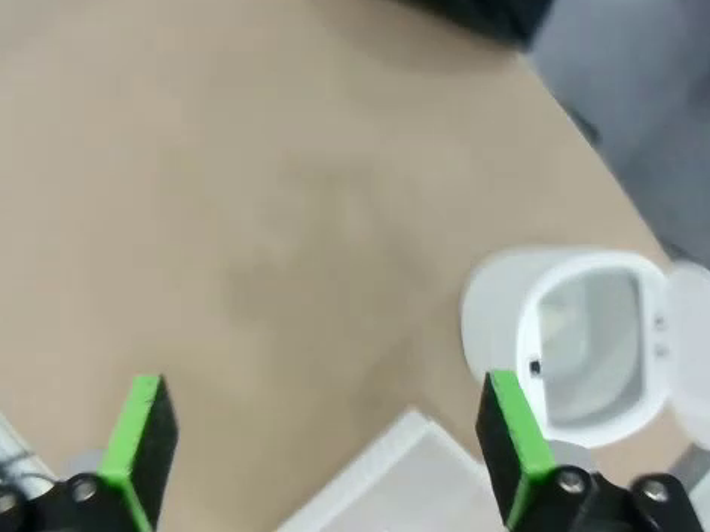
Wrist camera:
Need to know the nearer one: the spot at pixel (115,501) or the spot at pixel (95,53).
The spot at pixel (115,501).
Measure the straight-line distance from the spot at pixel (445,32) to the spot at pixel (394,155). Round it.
12cm.
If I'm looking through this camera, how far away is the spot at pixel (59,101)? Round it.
43cm.
